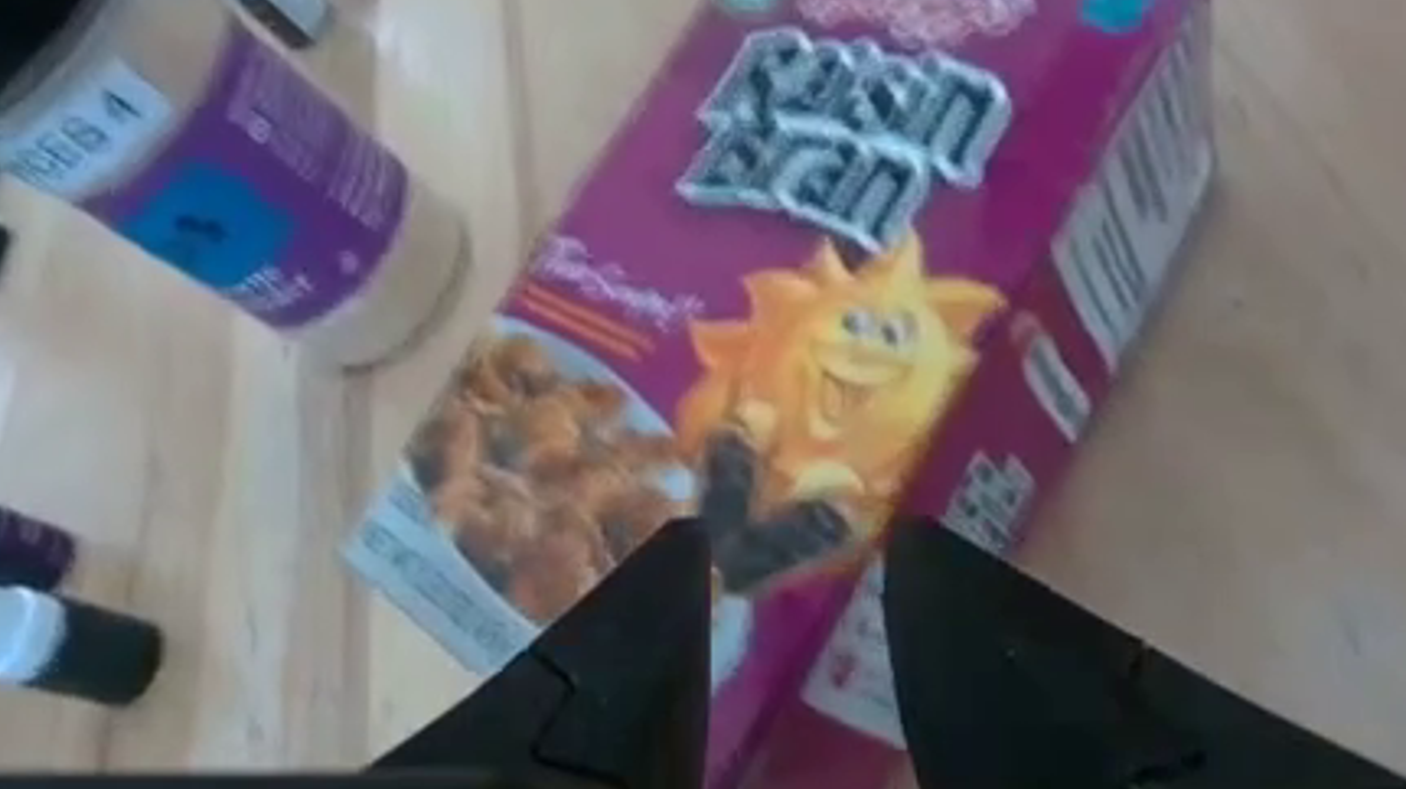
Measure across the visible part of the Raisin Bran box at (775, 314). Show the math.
True size ~ 7.8 cm
Edges: (572, 203), (1056, 468)
Size in the image = sqrt((1056 - 572)**2 + (468 - 203)**2) = 552 px
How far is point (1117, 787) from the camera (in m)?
0.059
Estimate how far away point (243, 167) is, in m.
0.191
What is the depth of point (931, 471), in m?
0.117
